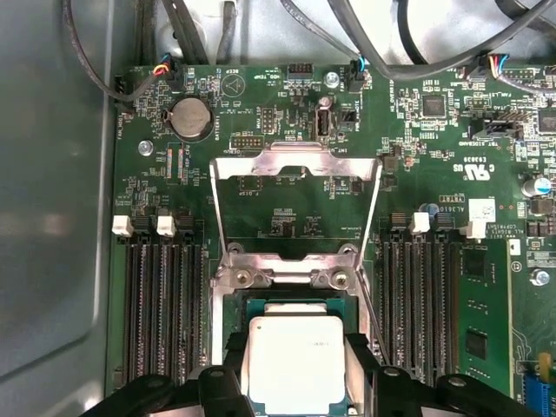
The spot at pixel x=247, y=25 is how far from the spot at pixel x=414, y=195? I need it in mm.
132 mm
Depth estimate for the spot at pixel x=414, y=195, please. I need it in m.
0.171 m
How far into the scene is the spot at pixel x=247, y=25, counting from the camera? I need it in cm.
19.5 cm
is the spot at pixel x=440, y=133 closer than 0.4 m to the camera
yes
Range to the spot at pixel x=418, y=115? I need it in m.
0.174 m
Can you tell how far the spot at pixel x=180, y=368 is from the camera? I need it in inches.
6.5 in
